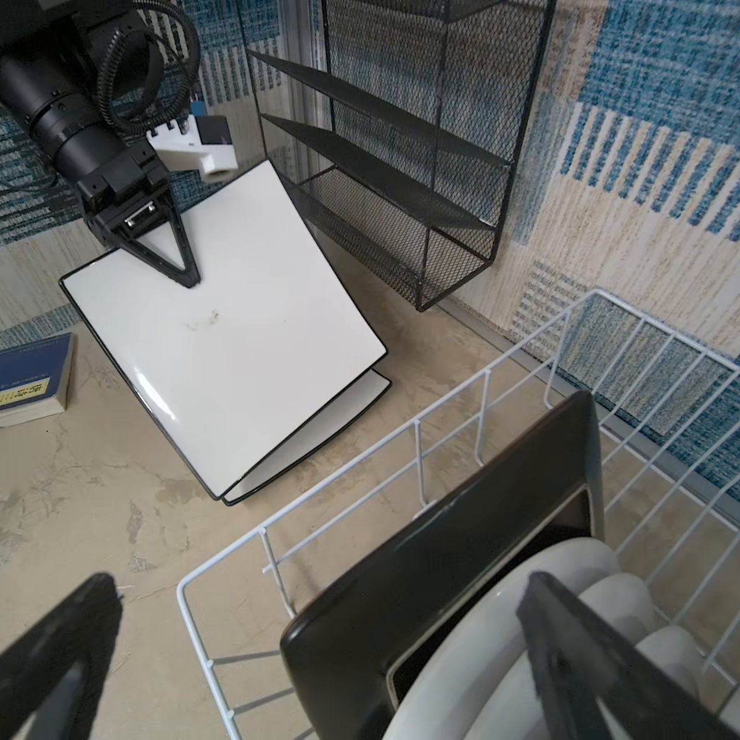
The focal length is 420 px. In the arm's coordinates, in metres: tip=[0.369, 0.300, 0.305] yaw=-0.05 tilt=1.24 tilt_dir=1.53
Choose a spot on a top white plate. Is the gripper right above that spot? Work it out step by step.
Top white plate: at (235, 353)
Spot straight below the gripper: (327, 690)
Error right in the image ≈ -0.081 m
Error up in the image ≈ 0.250 m
Image right, in the arm's axes = (cos(yaw), sin(yaw)) = (cos(-0.05), sin(-0.05)) = (0.999, -0.050)
Image up, in the arm's axes = (-sin(yaw), cos(yaw)) = (0.050, 0.999)
Move = error right · image right + error up · image up = -0.081 · (0.999, -0.050) + 0.250 · (0.050, 0.999) = (-0.068, 0.254) m
Target = tip + move = (0.369, 0.300) + (-0.068, 0.254) = (0.301, 0.554) m
Distance to move = √((-0.068)² + 0.254²) = 0.263 m
Lined up (within 0.02 m)? 0.263 ≥ 0.02, so no
